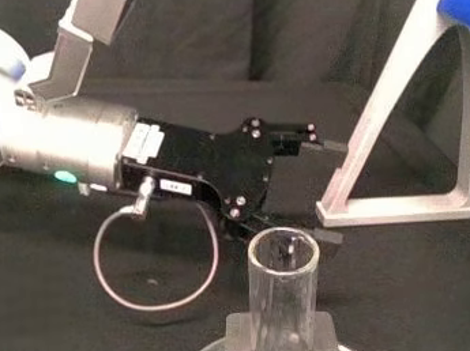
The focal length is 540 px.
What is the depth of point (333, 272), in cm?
45.1
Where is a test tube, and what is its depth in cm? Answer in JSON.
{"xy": [284, 255], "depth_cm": 13.9}
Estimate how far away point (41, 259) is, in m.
0.427
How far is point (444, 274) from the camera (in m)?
0.460
